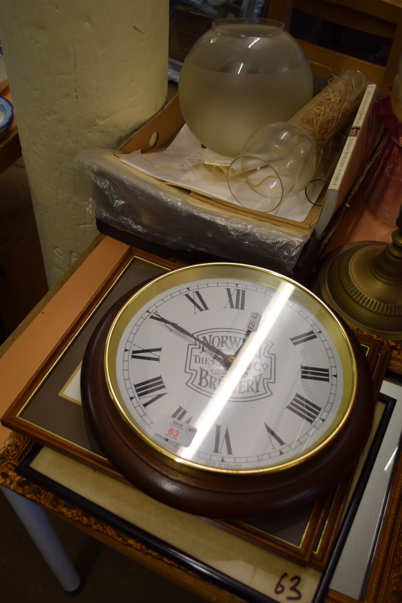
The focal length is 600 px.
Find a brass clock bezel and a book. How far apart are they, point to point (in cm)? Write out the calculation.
Brass clock bezel: at (254, 278), depth ≈ 78.4 cm
Book: at (349, 160), depth ≈ 85.8 cm
Gap across the image ≈ 22.4 cm
Depth gap = 85.8 − 78.4 = 7.4 cm
Distance = √(gap across the image² + depth gap²) = √(22.4² + 7.4²) = 23.6 cm
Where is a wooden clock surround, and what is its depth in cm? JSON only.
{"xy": [208, 483], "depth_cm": 62.9}
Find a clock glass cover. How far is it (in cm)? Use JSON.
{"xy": [229, 369], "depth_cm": 70.4}
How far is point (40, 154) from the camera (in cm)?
100.6
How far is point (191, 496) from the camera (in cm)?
62.6
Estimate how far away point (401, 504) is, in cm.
71.5
